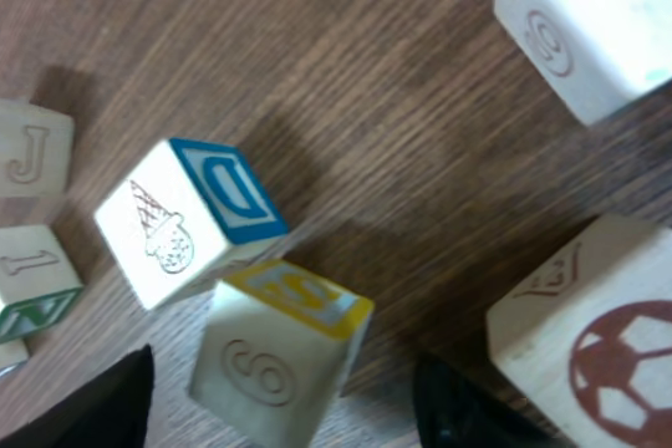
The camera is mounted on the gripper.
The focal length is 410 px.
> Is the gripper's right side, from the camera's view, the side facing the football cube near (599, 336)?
Yes.
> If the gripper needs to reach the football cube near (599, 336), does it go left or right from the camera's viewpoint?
Right.
